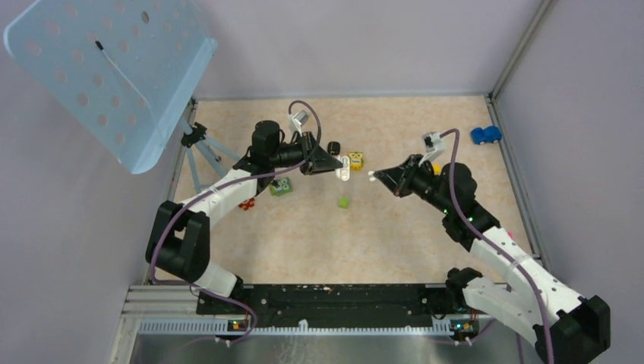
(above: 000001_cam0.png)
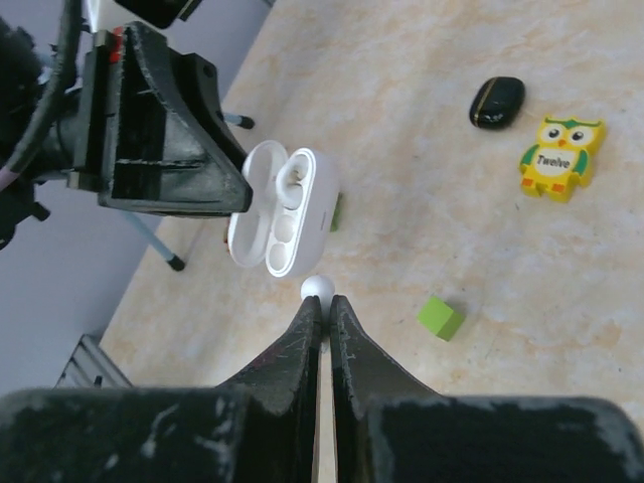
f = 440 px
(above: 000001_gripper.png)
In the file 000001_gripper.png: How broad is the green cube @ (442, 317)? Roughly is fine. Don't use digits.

three centimetres

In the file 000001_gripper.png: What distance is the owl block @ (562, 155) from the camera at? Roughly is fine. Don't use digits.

thirty-five centimetres

